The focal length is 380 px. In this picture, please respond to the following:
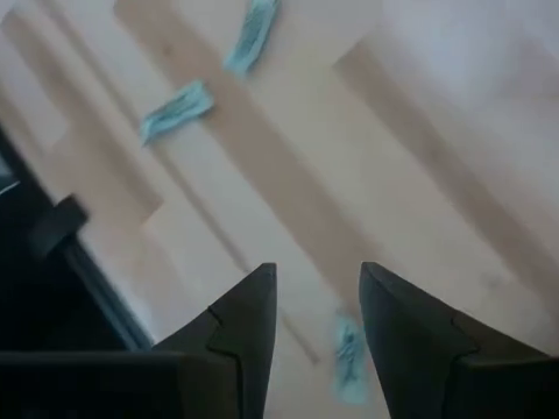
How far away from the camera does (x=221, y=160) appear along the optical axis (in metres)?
0.27

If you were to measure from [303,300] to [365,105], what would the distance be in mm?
133

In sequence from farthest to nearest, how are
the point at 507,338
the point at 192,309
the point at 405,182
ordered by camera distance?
the point at 192,309 > the point at 405,182 > the point at 507,338

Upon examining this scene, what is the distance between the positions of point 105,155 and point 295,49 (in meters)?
0.17

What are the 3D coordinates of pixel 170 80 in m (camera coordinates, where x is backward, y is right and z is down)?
(-0.272, -0.078, -0.092)

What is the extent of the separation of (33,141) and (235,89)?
7.30 inches

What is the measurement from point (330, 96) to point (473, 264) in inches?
5.28

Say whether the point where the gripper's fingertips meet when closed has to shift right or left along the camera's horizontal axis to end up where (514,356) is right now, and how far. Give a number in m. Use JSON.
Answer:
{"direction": "right", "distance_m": 0.024}

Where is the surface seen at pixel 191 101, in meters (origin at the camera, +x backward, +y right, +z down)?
(-0.261, -0.060, -0.074)

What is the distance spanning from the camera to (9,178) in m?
0.32

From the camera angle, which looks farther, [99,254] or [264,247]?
[99,254]

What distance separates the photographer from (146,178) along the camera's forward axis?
0.28 meters

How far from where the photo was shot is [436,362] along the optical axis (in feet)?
0.21

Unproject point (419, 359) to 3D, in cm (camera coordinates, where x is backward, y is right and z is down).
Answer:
(-7.0, 2.6, 2.8)

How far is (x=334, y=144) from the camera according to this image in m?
0.24

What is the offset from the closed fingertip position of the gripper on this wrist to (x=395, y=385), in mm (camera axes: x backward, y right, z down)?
(28, 14, 19)

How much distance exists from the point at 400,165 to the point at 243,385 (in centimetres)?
19.4

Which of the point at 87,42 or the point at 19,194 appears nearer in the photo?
the point at 87,42

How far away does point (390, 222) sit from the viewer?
9.22 inches

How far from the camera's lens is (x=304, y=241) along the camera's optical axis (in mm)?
252

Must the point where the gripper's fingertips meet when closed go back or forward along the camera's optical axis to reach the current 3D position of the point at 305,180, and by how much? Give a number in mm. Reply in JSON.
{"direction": "forward", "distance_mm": 139}

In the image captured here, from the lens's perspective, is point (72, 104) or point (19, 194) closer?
point (72, 104)

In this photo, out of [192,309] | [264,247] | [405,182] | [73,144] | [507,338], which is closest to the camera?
[507,338]

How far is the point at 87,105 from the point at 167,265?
140mm

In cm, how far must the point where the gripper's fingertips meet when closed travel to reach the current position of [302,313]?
15.6

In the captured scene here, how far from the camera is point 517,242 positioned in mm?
214

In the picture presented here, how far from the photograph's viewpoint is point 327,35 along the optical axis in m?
0.24
